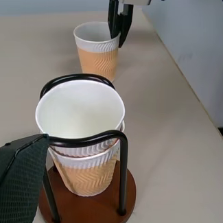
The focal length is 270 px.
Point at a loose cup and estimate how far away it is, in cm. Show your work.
Pixel: (97, 52)
Edges: (77, 48), (117, 52)
Apparent span = √((117 - 77)² + (52 - 48)²) = 40 px
True span ≈ 6.2 cm
Distance = focal length · true span / apparent span = 270 · 6.2 / 40 = 41.9 cm
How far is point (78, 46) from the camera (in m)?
0.40
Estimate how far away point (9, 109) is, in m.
0.39
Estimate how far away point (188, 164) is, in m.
0.32
